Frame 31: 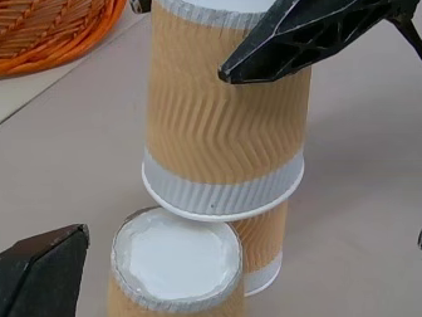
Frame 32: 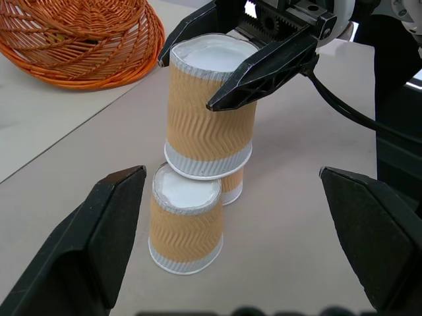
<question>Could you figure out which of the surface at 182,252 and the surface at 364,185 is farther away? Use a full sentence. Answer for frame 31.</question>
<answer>Checking the surface at 182,252 against the surface at 364,185, the farther from the camera turns out to be the surface at 364,185.</answer>
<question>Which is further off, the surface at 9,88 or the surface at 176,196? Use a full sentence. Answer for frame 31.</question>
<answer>Of the surface at 9,88 and the surface at 176,196, the more distant from the viewpoint is the surface at 9,88.</answer>
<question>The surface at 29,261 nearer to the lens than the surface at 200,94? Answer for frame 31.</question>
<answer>yes</answer>
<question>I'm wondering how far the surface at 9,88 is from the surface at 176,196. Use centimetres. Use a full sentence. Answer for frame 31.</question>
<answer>The vector from the surface at 176,196 to the surface at 9,88 has a length of 27.2 centimetres.</answer>
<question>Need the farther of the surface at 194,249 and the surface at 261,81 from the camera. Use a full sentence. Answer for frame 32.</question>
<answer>In terms of distance to the camera, between the surface at 194,249 and the surface at 261,81 the larger belongs to the surface at 194,249.</answer>
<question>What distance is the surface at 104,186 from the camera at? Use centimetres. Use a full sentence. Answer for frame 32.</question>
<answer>Measured from the camera, the surface at 104,186 is 7.4 centimetres away.</answer>
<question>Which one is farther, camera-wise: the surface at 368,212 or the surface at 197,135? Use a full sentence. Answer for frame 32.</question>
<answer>For the surface at 368,212 versus the surface at 197,135, the deeper object is the surface at 197,135.</answer>
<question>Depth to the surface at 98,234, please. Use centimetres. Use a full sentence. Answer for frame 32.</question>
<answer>Measured from the camera, the surface at 98,234 is 6.2 centimetres away.</answer>
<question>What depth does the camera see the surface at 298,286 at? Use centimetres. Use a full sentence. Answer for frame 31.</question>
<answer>The surface at 298,286 appears at a camera distance of 27.2 centimetres.</answer>
